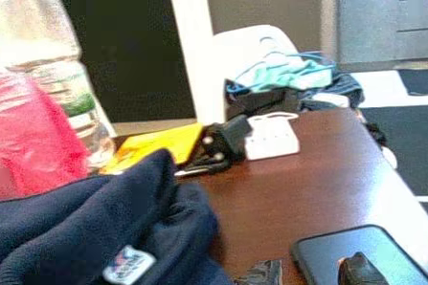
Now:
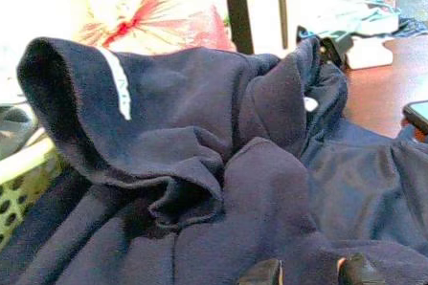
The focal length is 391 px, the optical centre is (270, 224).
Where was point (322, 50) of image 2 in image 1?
[208, 142]
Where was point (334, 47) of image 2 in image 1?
[224, 137]
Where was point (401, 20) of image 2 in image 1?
[335, 73]
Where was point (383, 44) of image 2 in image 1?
[293, 122]
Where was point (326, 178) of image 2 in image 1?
out of view
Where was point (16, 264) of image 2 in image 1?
out of view
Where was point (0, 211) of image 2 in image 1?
out of view
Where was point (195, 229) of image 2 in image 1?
out of view
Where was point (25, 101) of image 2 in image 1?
out of view
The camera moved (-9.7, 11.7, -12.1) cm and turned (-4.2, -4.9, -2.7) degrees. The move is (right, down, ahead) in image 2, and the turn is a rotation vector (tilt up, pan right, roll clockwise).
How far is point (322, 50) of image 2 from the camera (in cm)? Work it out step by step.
Match in image 1: (208, 142)
Lens distortion: small
Corrected for the turn = (208, 142) rotated by (4.2, 4.9, 2.7) degrees = (246, 110)
Shift in x = 246 - 322 = -76 px
Pixels from centre = 246 - 270 = -24 px
Depth = (focal length · move right - pixels from centre · move ahead) / shift = (391 · (-9.7) - (-24) · (-12.1)) / (-76) = (-3792.7 - 290.4) / (-76) = -4083.1 / (-76) = 53.7 cm
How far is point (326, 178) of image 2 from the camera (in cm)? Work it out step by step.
Match in image 1: out of view, so can't triangulate
Depth ≈ 27.3 cm
